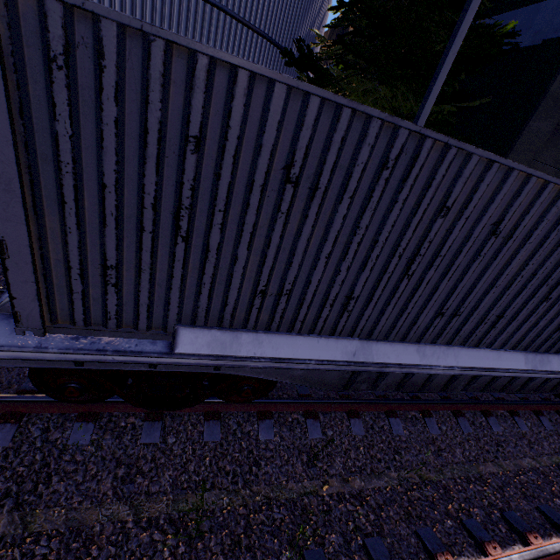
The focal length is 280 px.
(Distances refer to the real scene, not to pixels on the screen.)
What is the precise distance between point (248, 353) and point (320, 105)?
98.1 inches

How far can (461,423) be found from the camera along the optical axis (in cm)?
523

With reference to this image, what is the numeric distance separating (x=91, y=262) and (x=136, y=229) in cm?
52

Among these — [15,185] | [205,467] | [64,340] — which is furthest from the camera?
[205,467]

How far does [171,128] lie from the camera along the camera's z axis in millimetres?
2082

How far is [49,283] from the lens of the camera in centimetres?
249

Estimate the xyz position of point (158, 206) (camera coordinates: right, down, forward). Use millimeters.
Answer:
(-1011, -617, 2336)

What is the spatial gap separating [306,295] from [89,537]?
323 cm

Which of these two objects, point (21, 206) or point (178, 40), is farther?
point (21, 206)

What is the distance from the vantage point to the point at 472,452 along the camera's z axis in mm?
4848

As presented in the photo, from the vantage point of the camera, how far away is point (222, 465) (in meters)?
3.58

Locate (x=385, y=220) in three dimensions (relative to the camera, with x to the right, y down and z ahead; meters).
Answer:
(1.07, -0.61, 2.83)

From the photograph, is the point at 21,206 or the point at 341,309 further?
the point at 341,309

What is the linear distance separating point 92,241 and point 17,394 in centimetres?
266

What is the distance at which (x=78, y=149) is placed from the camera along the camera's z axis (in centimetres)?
202

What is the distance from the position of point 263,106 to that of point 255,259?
1.31 metres

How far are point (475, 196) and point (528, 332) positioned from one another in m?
2.96

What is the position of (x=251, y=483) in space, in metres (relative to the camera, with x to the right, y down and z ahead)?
(-0.36, 2.56, 3.53)

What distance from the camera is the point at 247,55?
7.60 m

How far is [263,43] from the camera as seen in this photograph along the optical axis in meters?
7.77

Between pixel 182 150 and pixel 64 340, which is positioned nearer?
pixel 182 150

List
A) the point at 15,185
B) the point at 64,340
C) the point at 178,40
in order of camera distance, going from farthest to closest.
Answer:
the point at 64,340 → the point at 15,185 → the point at 178,40

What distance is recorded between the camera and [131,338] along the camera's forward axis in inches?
116
